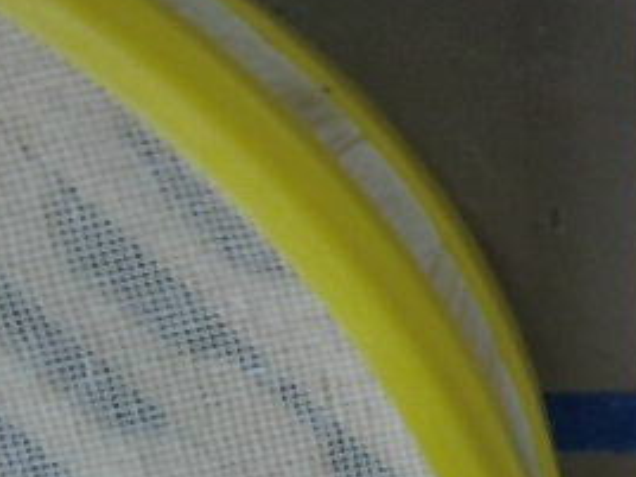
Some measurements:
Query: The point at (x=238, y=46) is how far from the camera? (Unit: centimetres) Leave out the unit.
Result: 12.4
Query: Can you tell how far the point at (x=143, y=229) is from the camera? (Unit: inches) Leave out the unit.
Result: 5.8
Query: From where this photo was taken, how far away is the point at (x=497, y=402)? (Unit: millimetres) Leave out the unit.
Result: 118
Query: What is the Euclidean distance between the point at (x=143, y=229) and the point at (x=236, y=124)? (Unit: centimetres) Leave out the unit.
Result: 3.9
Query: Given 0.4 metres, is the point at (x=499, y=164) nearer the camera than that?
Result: yes
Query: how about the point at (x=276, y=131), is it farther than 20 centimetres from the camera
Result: no
